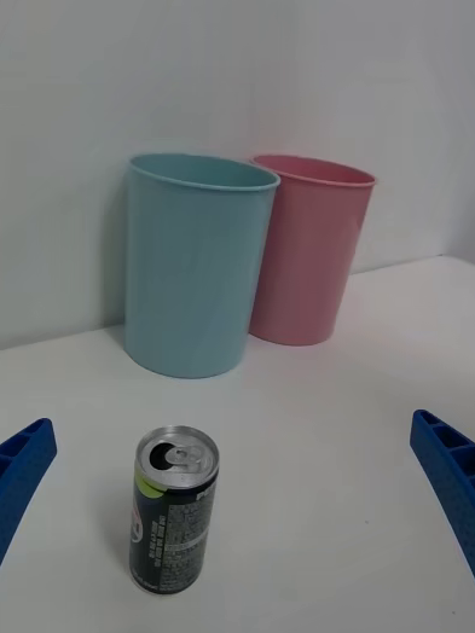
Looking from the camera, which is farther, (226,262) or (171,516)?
(226,262)

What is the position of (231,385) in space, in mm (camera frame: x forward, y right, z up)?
(548, -7, -79)

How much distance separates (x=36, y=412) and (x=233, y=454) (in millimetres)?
196

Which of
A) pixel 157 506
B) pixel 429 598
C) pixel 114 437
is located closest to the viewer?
pixel 157 506

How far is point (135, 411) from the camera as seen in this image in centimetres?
48.7

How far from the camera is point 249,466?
0.44 m

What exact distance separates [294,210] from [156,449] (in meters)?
0.34

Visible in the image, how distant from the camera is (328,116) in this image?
2.234 ft

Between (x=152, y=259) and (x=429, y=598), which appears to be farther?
(x=152, y=259)

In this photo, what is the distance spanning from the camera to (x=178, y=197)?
44.6 cm

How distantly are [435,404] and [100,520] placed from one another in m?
0.39

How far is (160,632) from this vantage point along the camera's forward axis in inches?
11.86

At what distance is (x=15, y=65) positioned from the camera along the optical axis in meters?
0.43

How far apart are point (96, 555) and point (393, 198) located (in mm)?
751

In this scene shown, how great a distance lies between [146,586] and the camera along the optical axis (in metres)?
0.32

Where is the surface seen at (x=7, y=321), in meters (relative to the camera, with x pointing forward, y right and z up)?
(0.542, -0.263, -0.006)

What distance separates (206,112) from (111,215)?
0.17 m

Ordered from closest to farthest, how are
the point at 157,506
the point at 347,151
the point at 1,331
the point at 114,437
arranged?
1. the point at 157,506
2. the point at 114,437
3. the point at 1,331
4. the point at 347,151

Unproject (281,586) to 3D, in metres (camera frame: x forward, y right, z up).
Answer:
(0.338, 0.030, -0.188)

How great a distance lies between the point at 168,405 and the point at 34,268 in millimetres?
216

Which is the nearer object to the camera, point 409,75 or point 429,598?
point 429,598

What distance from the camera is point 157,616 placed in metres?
0.31

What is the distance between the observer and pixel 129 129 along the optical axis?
0.52m
